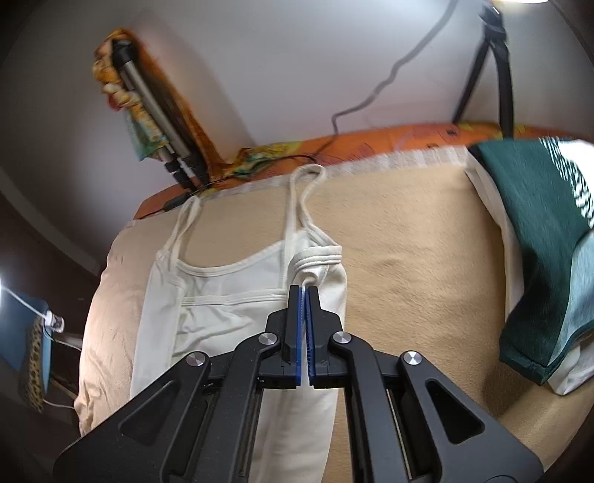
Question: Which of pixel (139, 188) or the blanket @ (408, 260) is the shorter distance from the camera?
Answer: The blanket @ (408, 260)

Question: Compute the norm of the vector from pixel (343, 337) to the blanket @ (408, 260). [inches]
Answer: 5.2 inches

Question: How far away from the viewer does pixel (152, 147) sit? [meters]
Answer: 0.304 meters

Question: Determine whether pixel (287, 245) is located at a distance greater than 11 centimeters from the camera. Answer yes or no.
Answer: Yes

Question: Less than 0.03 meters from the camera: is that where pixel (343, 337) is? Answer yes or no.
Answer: No

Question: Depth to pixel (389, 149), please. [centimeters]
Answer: 27.5 centimeters

